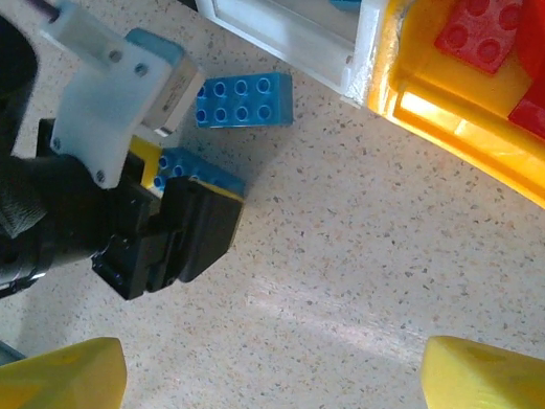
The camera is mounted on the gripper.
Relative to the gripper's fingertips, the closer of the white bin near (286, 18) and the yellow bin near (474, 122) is the yellow bin.
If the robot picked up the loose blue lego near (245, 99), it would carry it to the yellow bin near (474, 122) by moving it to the right in the frame.
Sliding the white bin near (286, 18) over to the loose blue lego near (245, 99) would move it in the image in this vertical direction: down.
